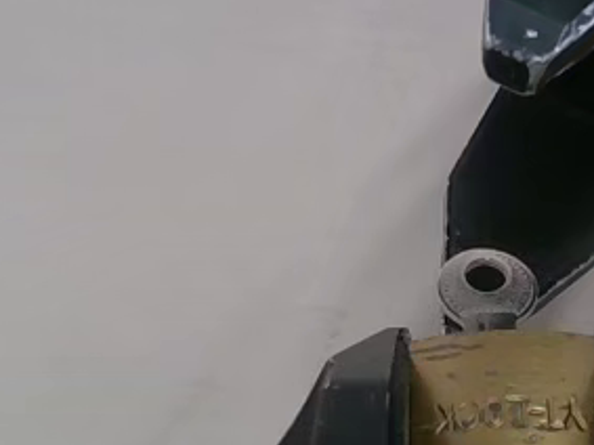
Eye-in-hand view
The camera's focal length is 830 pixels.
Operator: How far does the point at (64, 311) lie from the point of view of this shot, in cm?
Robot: approximately 25 centimetres
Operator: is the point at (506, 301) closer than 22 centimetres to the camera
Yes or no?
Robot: yes
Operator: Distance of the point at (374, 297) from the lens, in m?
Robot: approximately 0.23 metres
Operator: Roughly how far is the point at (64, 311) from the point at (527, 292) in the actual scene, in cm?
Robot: approximately 18 centimetres
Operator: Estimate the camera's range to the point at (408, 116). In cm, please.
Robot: approximately 28 centimetres
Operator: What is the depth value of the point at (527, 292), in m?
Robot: approximately 0.10 metres
